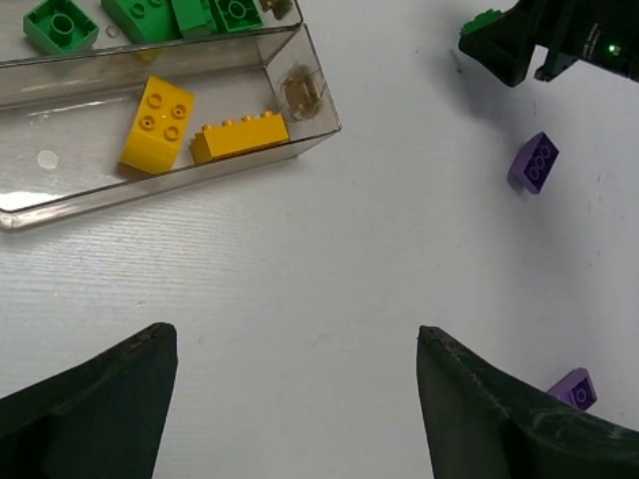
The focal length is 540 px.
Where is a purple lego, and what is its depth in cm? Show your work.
Pixel: (536, 159)
Edges: (519, 152), (550, 170)
Span in pixels = √((550 - 519)² + (170 - 152)²) = 36 px
Real span ≈ 3.7 cm
Distance from the camera = focal length · real span / span in pixels = 540 · 3.7 / 36 = 55.5 cm
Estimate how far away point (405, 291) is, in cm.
47.5
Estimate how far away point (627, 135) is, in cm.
67.6
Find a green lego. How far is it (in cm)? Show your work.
Pixel: (59, 27)
Edges: (40, 49), (79, 9)
Span in pixels = √((79 - 40)² + (49 - 9)²) = 56 px
Real span ≈ 3.7 cm
Distance from the camera = focal length · real span / span in pixels = 540 · 3.7 / 56 = 35.7 cm
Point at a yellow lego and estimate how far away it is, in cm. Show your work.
Pixel: (165, 112)
Edges: (134, 118), (183, 136)
Span in pixels = √((183 - 134)² + (136 - 118)²) = 52 px
Real span ≈ 3.1 cm
Distance from the camera = focal length · real span / span in pixels = 540 · 3.1 / 52 = 32.2 cm
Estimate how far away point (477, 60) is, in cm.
52.1
